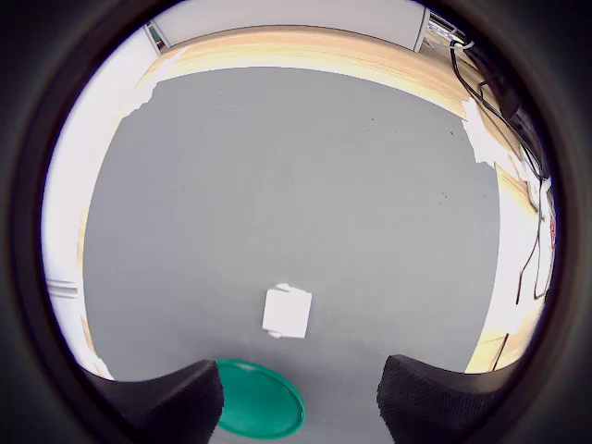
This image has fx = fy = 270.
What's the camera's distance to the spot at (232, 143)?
Roughly 168 mm from the viewpoint.
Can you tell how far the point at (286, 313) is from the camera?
Close to 147 mm.
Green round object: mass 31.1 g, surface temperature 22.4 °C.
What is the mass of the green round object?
The green round object has a mass of 31.1 g.
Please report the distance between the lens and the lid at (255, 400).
Roughly 134 mm from the viewpoint.
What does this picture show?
A fisheye view from a gripper shows a grey work surface with a small white square object and a round green object on it.
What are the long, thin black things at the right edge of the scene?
They look like cables.
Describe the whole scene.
A wide-angle camera looks down on a grey mat that covers most of a light wooden table. A white square item and a flat green round item lie near the dark gripper fingers at the bottom. Black cables run along the right side, and pale panels stand around the table's far and left edges.
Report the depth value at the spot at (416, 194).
It's roughly 153 mm from the lens.
